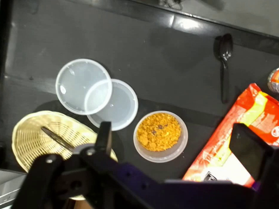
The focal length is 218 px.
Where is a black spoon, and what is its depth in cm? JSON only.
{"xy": [225, 65], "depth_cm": 47.4}
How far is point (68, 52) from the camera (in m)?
0.459
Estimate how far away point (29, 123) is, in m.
0.447
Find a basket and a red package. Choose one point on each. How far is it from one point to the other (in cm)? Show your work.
Basket: pixel (30, 142), depth ≈ 47.8 cm
Red package: pixel (218, 148), depth ≈ 48.5 cm
Offset across the image ≈ 41.4 cm
Depth offset = 48.5 - 47.8 = 0.7 cm
Distance = √(offset across the image² + depth offset²) = √(41.4² + 0.7²) = 41.4 cm
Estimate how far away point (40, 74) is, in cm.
46.7
